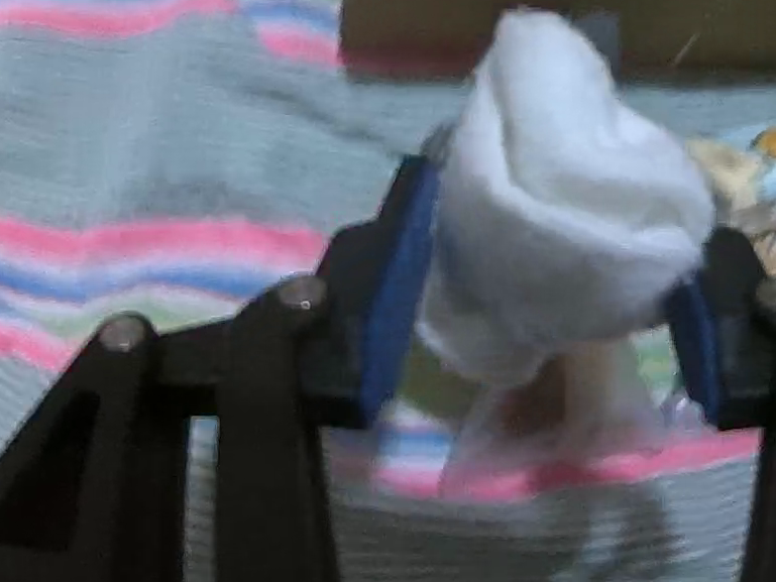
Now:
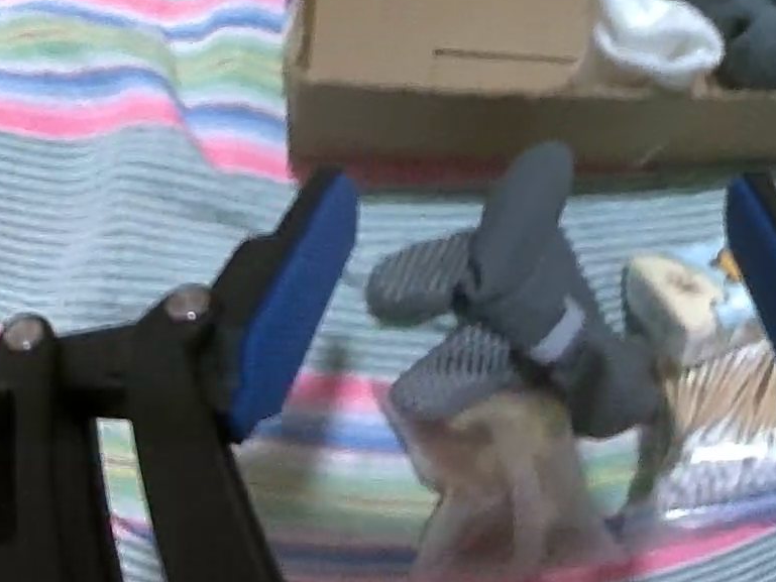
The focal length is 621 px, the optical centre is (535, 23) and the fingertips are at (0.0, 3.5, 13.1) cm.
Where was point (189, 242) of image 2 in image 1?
[243, 125]
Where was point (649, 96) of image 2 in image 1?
out of view
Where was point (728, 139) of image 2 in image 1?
[758, 38]
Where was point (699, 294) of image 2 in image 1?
[741, 167]
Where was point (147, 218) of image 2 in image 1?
[200, 105]
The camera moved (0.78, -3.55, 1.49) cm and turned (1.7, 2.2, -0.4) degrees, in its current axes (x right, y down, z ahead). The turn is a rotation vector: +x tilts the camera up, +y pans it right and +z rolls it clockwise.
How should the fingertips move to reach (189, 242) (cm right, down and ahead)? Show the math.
Match in image 1: (243, 125)
Lens distortion: too large to triangulate
Depth ≈ 17.6 cm
Right of the camera ≈ -11.7 cm
Down from the camera ≈ 7.4 cm
Offset = (right, down, depth) - fingertips = (-11.7, 7.4, 17.6) - (0.0, 3.5, 13.1) = (-11.7, 3.9, 4.5) cm
Would closing now pinch that exact spot? no
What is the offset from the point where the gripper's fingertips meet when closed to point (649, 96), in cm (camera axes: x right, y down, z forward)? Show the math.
Match in image 1: out of view, so can't triangulate
Depth ≈ 20.4 cm
Right of the camera = (x - centre x) × depth / focal length = (649 - 535) × 20.4 / 621 = 3.7 cm
Down from the camera = (y - centre y) × depth / focal length = (96 - 23) × 20.4 / 621 = 2.4 cm
Offset = (right, down, depth) - fingertips = (3.7, 2.4, 20.4) - (0.0, 3.5, 13.1) = (3.7, -1.1, 7.3) cm
Would closing now pinch that exact spot? no
